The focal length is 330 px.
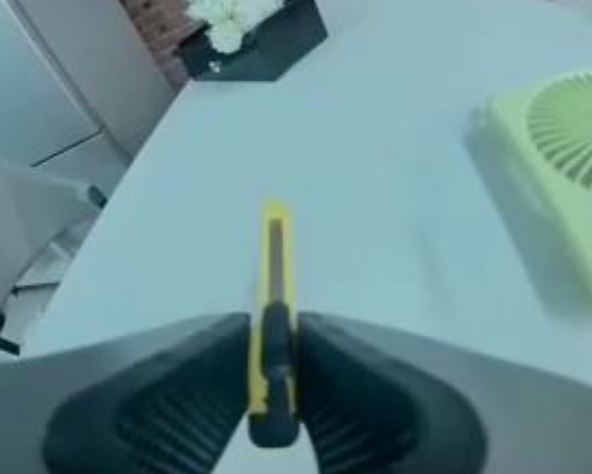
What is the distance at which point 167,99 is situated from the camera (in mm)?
1204

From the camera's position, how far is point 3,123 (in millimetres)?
769

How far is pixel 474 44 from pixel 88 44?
103.0cm

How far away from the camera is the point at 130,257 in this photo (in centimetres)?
30.3

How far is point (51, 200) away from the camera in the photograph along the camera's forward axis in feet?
2.563

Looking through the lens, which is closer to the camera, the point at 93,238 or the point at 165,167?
the point at 93,238

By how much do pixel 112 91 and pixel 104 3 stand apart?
365 millimetres

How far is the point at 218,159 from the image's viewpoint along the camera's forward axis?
1.171ft

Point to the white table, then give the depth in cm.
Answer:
(448, 242), 19.9 cm

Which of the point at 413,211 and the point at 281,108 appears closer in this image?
the point at 413,211

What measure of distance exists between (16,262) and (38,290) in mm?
874

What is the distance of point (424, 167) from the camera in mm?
240

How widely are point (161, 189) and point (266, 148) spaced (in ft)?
0.438

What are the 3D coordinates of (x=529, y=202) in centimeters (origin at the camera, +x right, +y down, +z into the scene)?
(14.6, -1.5, 18.7)

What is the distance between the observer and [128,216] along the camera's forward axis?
1.151 ft

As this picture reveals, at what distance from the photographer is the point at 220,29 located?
38.2cm

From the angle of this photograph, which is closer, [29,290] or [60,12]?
[60,12]

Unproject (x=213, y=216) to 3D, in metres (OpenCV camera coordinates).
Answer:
(-0.075, -0.017, 0.299)

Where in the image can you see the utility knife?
(275, 255)
